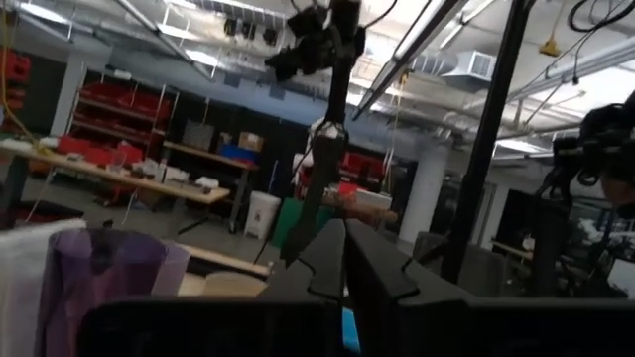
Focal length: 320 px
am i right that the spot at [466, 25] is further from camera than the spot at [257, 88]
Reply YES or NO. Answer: NO
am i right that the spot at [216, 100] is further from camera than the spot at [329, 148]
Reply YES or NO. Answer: YES
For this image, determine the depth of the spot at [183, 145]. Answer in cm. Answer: approx. 563 centimetres
